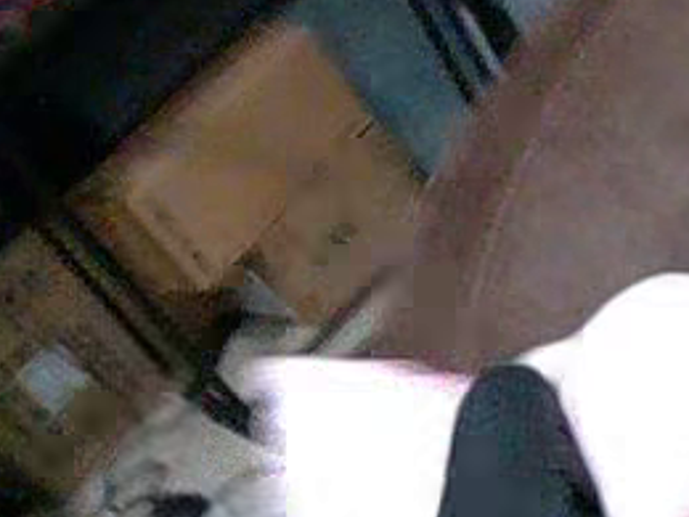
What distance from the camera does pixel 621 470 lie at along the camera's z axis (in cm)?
6.9

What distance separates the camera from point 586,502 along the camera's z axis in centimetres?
6.6

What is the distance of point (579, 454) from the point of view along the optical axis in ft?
0.236

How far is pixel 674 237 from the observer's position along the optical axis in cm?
49.4

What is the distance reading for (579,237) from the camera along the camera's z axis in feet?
1.639

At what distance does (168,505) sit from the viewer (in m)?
1.600

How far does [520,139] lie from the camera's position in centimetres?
52.6

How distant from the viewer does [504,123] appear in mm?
543

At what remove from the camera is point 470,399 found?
83 millimetres
